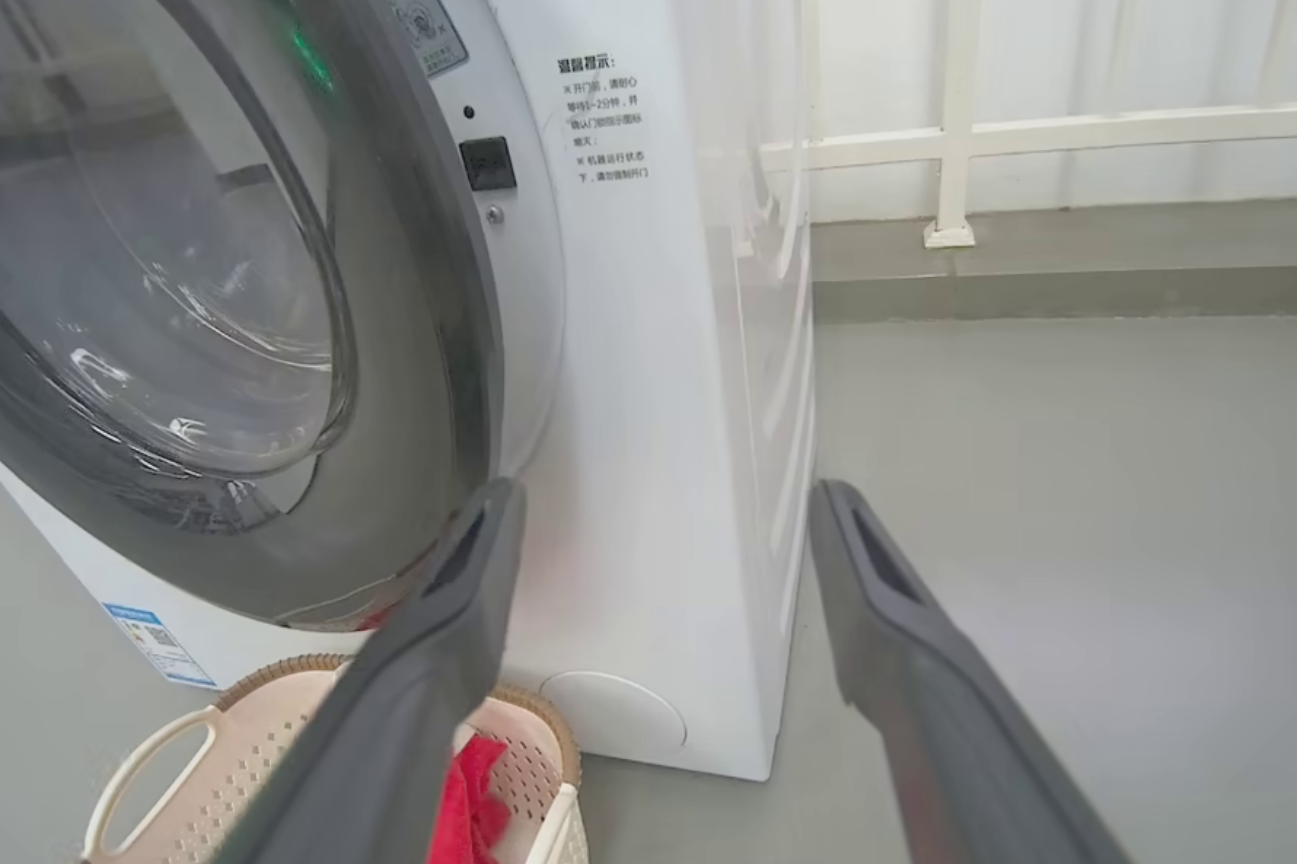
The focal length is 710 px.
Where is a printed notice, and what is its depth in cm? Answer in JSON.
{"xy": [602, 91], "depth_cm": 28.2}
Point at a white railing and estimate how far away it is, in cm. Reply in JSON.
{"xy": [1061, 139], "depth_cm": 108.9}
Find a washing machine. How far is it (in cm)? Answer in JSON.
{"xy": [330, 76], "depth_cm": 25.1}
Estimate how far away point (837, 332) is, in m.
1.189
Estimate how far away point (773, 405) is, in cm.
51.7
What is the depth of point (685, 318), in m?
0.329
